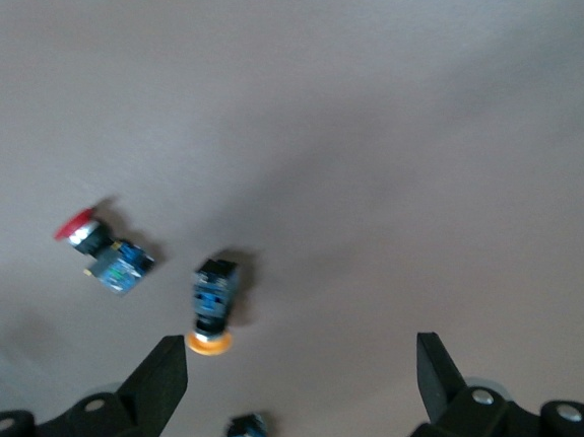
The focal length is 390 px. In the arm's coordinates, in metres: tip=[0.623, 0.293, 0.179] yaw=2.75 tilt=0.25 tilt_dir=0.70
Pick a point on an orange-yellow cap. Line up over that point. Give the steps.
Orange-yellow cap: pixel (217, 346)
Spot straight below the gripper: (337, 197)
Error right in the image ≈ -0.105 m
Error up in the image ≈ -0.133 m
Image right, in the arm's axes = (cos(yaw), sin(yaw)) = (cos(2.75), sin(2.75)) = (-0.924, 0.382)
Image up, in the arm's axes = (-sin(yaw), cos(yaw)) = (-0.382, -0.924)
Move = error right · image right + error up · image up = -0.105 · (-0.924, 0.382) + (-0.133) · (-0.382, -0.924) = (0.148, 0.083) m
Goal = tip + move = (0.623, 0.293) + (0.148, 0.083) = (0.771, 0.376) m
Length of the move = √(0.148² + 0.083²) = 0.170 m
Lined up to begin with (within 0.02 m)? 0.170 ≥ 0.02, so no
